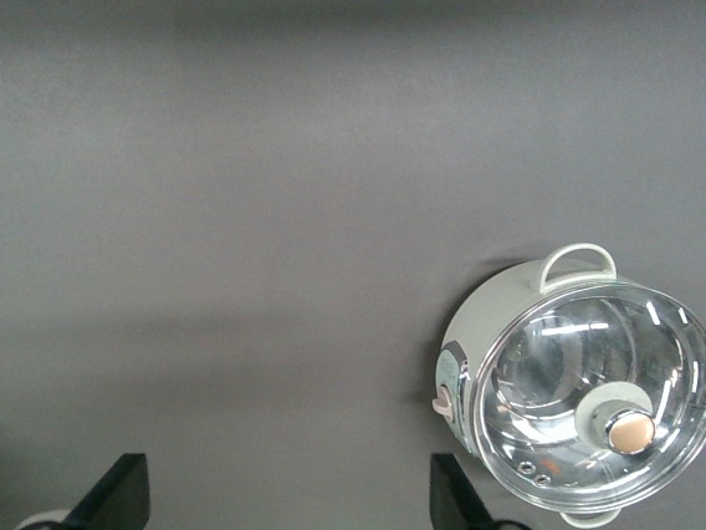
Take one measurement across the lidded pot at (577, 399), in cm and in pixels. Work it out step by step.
True size ≈ 24.2 cm
Opposite edges: (488, 471), (664, 295)
Apparent size = √((664 − 488)² + (471 − 295)²) = 249 px
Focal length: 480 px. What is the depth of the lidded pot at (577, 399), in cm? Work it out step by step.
Distance from the camera = focal length × true size / apparent size = 480 × 24.2 / 249 = 46.7 cm
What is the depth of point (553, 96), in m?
0.514
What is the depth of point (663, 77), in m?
0.509
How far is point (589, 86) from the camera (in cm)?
51.1
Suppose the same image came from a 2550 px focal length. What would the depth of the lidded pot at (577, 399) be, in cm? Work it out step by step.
Distance from the camera = focal length × true size / apparent size = 2550 × 24.2 / 249 = 247.8 cm
